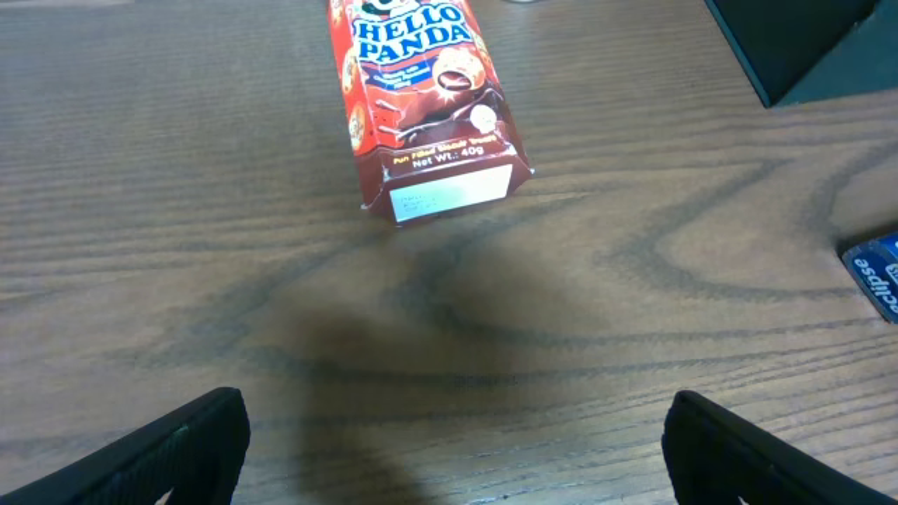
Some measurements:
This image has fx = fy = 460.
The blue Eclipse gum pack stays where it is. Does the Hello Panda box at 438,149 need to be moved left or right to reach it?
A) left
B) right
B) right

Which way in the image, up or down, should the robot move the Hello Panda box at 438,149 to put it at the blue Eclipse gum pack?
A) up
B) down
B) down

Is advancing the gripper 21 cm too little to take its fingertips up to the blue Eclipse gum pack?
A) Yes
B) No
B) No

